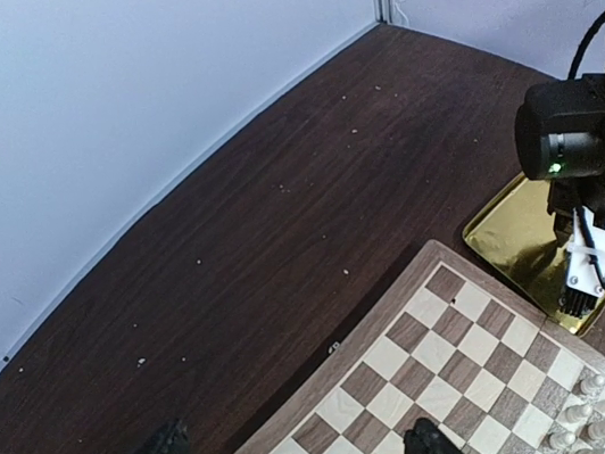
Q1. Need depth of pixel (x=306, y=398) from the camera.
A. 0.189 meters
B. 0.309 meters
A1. B.

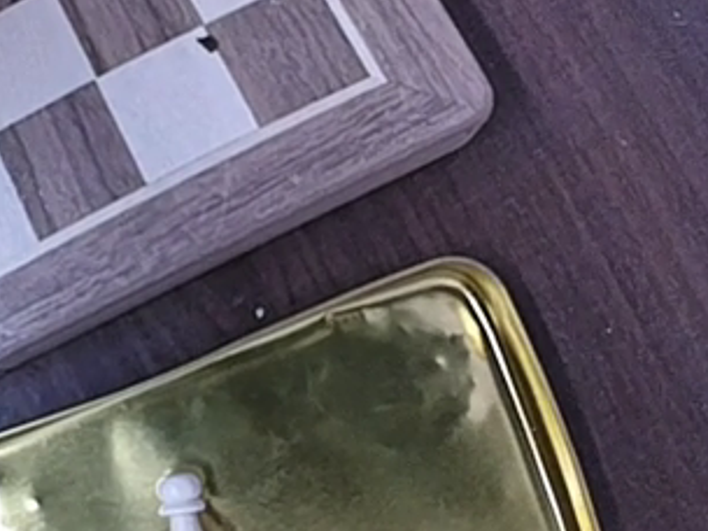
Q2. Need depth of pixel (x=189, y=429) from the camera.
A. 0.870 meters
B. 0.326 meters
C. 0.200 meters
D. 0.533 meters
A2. C.

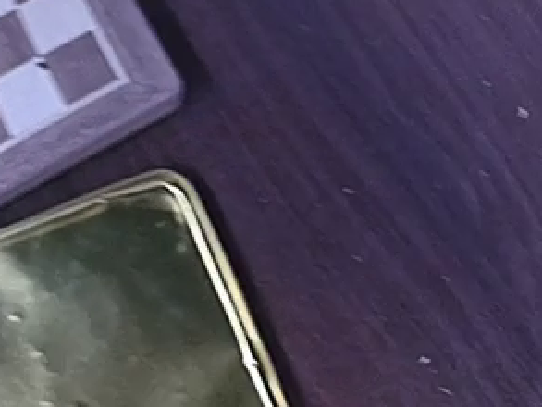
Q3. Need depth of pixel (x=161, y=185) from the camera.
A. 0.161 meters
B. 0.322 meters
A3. B.

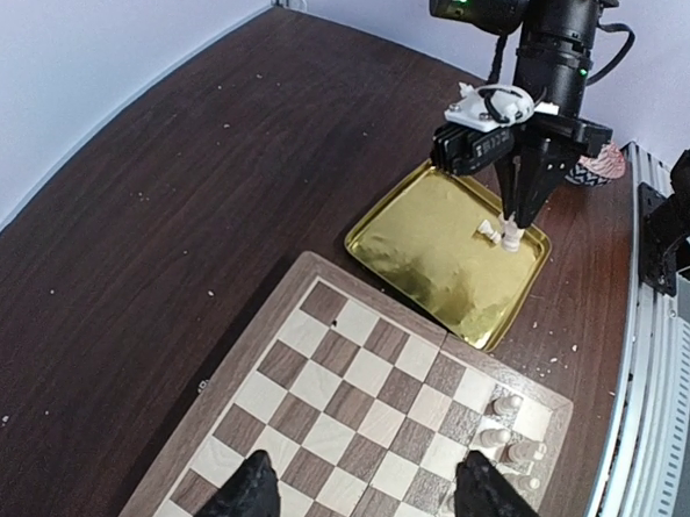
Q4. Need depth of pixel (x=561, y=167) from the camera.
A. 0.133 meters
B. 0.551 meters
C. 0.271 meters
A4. C.

